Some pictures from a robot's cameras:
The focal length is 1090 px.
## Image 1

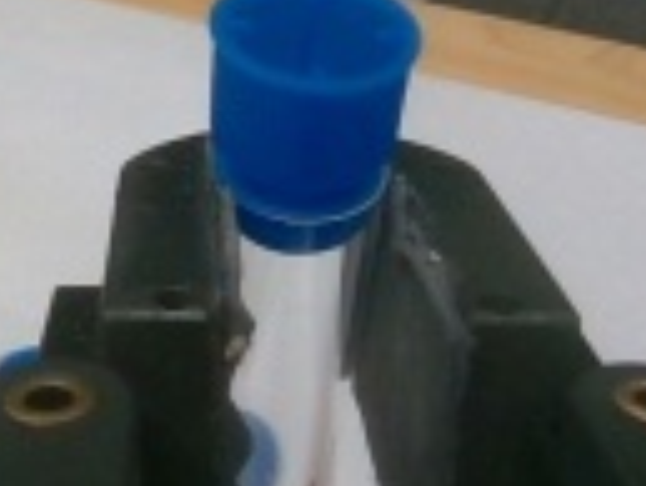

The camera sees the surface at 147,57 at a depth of 46 cm.
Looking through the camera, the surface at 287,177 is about 7 cm away.
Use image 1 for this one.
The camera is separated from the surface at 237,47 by 7 cm.
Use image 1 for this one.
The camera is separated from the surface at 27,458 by 6 cm.
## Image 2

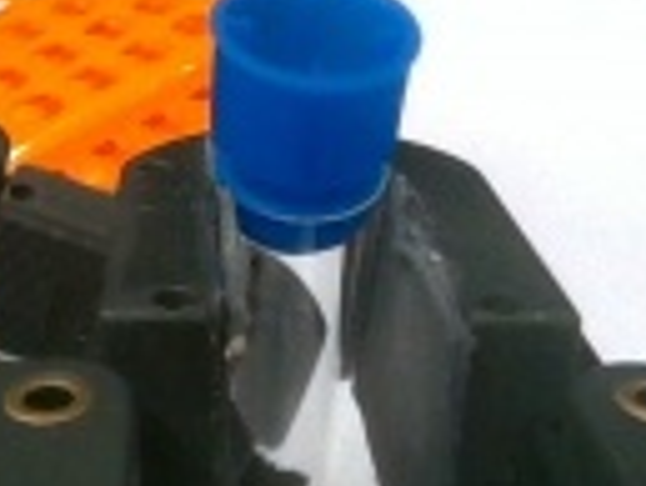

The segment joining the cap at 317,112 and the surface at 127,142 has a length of 31 cm.
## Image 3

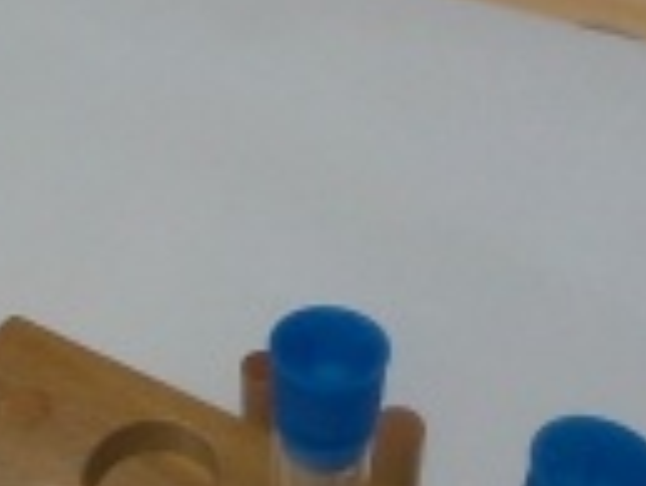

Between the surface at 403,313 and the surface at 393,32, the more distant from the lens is the surface at 393,32.
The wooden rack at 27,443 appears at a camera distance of 19 cm.
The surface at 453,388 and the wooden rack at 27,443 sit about 15 cm from each other.
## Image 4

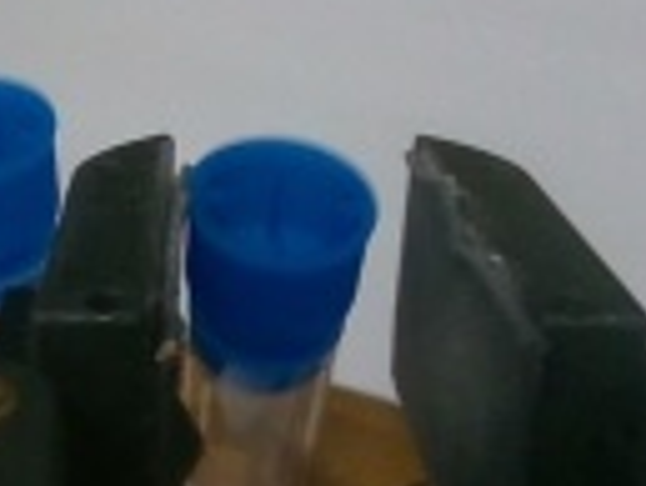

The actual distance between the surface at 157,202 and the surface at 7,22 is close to 25 cm.
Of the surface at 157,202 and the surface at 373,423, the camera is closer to the surface at 157,202.
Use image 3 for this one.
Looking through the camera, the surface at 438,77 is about 42 cm away.
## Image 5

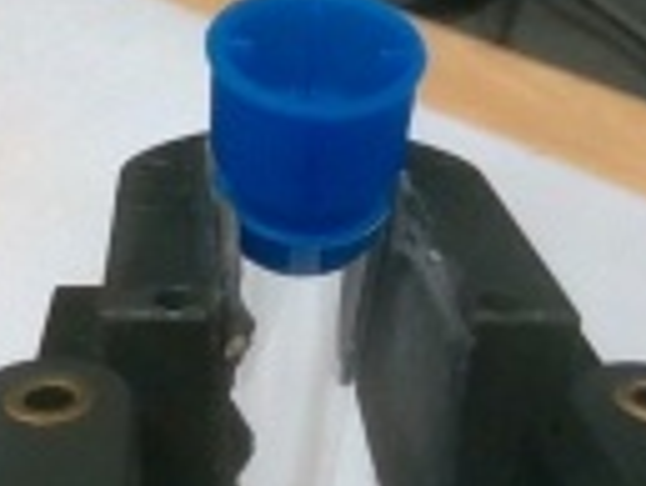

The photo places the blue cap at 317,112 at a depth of 7 cm.
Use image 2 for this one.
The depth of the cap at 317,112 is 7 cm.
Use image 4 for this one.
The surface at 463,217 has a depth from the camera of 8 cm.
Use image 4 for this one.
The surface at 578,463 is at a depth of 7 cm.
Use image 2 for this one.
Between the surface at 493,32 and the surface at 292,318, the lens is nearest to the surface at 292,318.
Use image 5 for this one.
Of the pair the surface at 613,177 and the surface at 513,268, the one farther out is the surface at 613,177.
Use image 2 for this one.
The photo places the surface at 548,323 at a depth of 7 cm.
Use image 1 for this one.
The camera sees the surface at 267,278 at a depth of 8 cm.
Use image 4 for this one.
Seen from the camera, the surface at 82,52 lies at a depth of 31 cm.
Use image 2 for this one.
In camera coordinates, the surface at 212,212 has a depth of 8 cm.
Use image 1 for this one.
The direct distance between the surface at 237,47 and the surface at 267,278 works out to 2 cm.
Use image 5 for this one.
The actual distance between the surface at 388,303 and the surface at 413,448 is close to 1 cm.
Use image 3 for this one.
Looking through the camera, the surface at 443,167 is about 38 cm away.
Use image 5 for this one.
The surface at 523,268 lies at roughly 8 cm from the camera.
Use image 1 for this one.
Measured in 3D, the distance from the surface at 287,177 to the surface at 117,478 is 2 cm.
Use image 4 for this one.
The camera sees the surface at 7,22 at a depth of 32 cm.
